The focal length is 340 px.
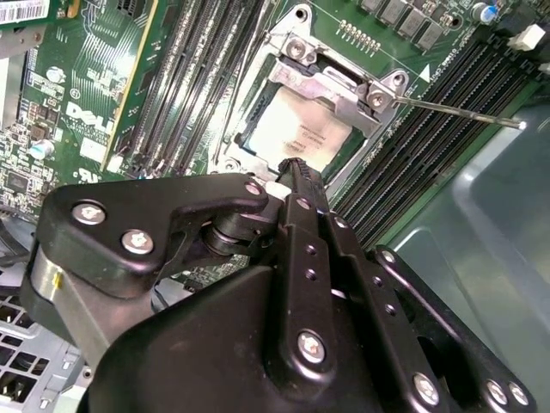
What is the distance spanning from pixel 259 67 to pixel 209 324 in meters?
0.133

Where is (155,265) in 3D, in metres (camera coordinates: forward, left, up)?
(0.072, 0.025, -0.013)

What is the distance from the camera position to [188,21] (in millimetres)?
154

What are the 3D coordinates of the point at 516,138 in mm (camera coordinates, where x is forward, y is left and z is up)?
(175, -127, 34)

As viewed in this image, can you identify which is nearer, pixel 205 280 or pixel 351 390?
pixel 351 390

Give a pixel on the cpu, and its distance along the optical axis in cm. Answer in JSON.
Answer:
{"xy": [296, 129], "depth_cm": 17.5}

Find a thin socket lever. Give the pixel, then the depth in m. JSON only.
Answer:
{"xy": [455, 113], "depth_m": 0.128}

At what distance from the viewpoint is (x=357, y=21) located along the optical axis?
15.4cm

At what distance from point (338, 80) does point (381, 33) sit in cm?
3.1

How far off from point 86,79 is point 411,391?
0.190 metres

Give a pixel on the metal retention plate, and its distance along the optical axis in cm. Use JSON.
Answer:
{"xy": [331, 82], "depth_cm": 15.5}

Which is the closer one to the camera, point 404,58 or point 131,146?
point 404,58

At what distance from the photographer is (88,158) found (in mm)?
197

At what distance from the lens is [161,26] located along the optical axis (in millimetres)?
140

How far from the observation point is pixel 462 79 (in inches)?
6.50

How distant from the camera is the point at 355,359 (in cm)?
7.7

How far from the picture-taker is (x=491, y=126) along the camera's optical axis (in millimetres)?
179

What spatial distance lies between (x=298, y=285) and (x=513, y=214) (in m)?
0.132

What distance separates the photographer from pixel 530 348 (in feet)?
0.407

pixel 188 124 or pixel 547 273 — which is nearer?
pixel 547 273
